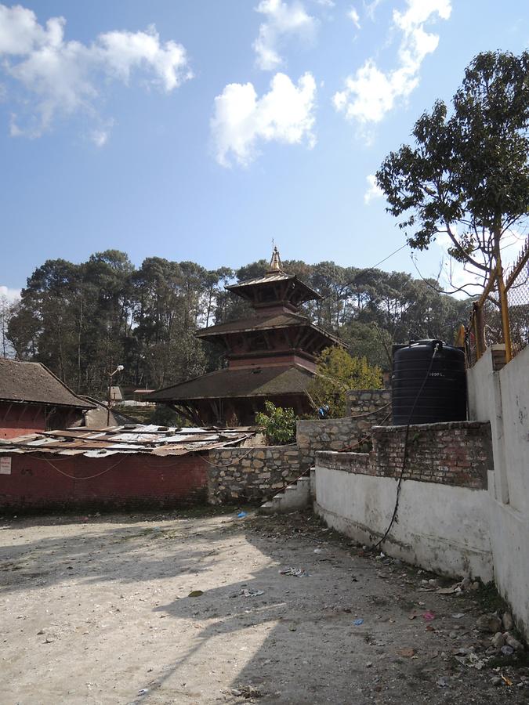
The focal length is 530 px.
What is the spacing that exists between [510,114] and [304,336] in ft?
48.9

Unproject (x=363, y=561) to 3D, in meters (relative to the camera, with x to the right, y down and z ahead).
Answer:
(1.40, 2.96, 7.49)

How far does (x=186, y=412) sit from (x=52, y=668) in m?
22.7

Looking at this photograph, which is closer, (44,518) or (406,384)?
(406,384)

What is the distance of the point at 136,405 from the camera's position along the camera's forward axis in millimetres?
52500

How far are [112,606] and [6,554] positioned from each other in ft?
15.7

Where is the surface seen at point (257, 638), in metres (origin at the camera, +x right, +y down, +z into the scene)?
(-0.07, 2.66, 4.91)

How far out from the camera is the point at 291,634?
16.3ft

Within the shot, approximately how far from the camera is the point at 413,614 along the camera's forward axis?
204 inches

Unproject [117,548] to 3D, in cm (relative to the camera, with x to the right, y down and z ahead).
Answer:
(-270, 360, 967)

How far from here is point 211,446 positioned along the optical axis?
44.5 feet

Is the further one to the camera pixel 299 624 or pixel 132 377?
pixel 132 377

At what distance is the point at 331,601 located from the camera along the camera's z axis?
5.87 meters

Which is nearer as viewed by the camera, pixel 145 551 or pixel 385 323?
pixel 145 551

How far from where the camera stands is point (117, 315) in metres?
63.2

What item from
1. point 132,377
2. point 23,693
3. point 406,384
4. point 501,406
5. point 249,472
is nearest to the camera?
point 23,693

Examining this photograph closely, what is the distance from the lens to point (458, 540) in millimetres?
5910

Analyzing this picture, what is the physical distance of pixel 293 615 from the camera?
550cm

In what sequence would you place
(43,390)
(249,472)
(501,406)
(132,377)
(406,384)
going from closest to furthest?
(501,406), (406,384), (249,472), (43,390), (132,377)

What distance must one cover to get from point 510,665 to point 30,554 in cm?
858

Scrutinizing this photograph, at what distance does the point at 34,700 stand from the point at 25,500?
11464 mm

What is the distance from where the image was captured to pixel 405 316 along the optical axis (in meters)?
65.6

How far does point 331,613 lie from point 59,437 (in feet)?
41.3
